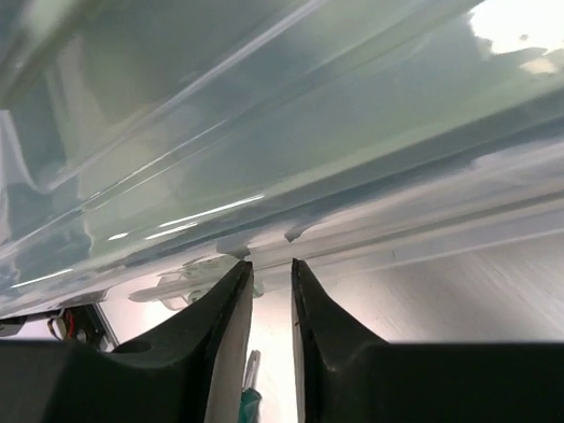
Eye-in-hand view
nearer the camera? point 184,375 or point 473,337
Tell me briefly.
Point 184,375 is nearer.

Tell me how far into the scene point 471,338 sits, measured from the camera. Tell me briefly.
259 mm, roughly.

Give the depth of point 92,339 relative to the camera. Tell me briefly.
558 mm, roughly.

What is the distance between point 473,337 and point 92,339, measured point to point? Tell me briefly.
I get 487 mm.

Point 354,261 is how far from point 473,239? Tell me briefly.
It's about 85 mm.

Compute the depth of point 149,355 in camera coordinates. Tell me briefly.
The camera is 68 mm from point 149,355.

